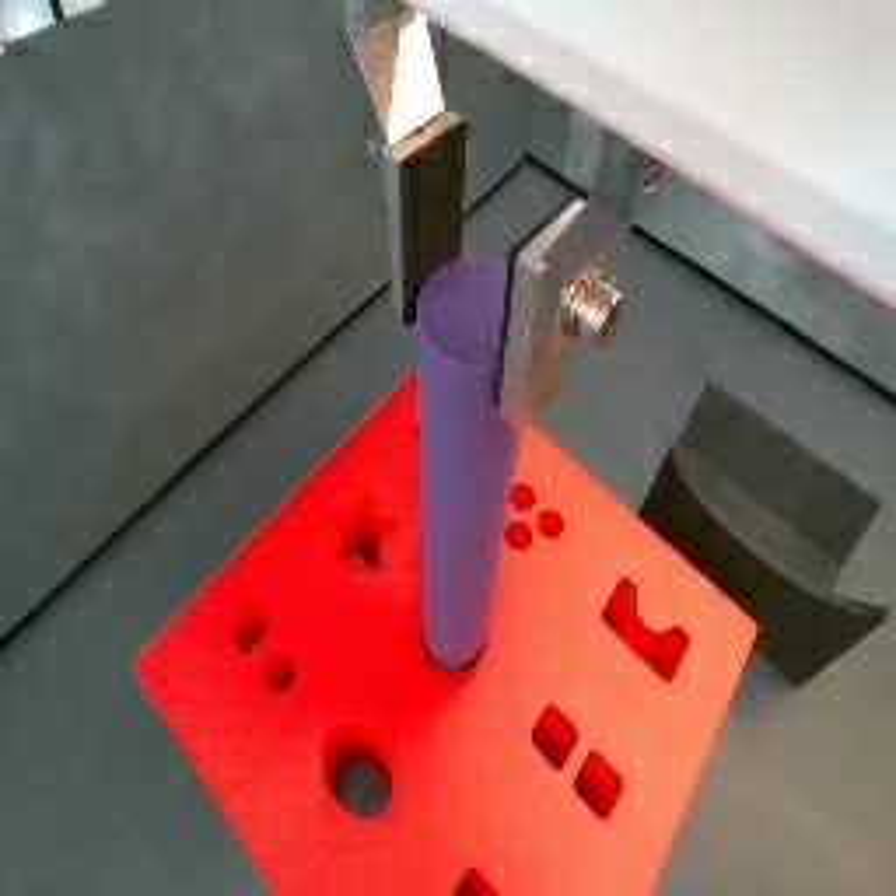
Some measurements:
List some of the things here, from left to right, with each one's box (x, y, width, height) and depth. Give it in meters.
1. red board with holes: [136, 382, 620, 514], 0.264 m
2. black curved block: [640, 385, 249, 297], 0.380 m

